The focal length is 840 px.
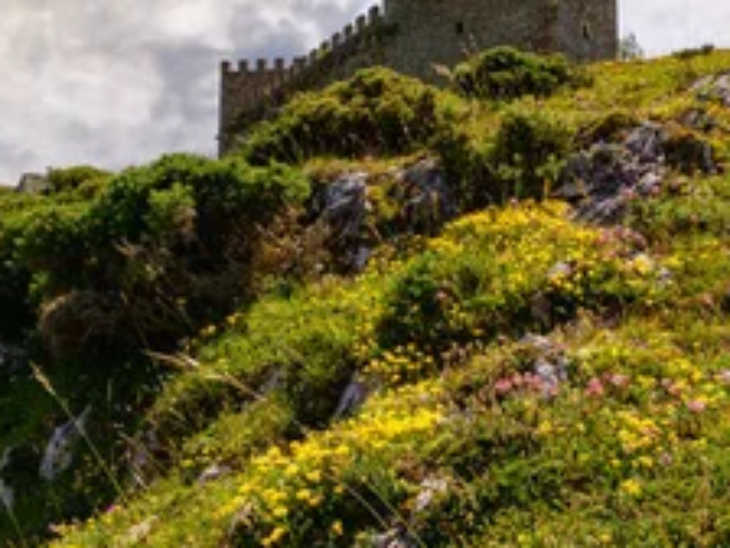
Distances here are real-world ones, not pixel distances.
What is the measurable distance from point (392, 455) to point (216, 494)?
273cm

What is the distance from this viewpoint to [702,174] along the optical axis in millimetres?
11728

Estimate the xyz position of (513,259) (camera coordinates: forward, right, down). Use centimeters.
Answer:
(923, 169, -15)

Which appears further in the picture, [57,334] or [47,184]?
[47,184]

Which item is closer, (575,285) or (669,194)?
(575,285)

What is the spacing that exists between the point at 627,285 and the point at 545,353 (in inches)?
75.8

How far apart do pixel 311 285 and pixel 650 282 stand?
5420 millimetres

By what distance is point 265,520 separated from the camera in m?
5.98

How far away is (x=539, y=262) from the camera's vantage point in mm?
8979

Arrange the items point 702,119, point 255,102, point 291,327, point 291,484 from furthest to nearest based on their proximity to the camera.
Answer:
point 255,102, point 702,119, point 291,327, point 291,484

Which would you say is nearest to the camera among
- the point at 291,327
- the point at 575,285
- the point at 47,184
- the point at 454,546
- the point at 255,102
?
the point at 454,546

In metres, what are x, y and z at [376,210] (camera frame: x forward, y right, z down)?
(13.21, 0.27, -0.94)

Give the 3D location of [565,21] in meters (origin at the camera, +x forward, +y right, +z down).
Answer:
(38.82, 9.46, -11.53)

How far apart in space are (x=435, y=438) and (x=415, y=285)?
3.26 metres

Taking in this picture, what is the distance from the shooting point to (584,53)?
132 ft

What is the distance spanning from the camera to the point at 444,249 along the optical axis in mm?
9973

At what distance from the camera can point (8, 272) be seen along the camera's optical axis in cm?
1725

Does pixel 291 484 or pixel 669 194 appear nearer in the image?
pixel 291 484

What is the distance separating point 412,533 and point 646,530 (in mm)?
1590

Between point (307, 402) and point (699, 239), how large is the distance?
4.88m

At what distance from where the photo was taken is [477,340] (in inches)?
325

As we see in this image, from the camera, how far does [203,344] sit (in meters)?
12.1

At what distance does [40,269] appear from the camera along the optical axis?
1467 centimetres
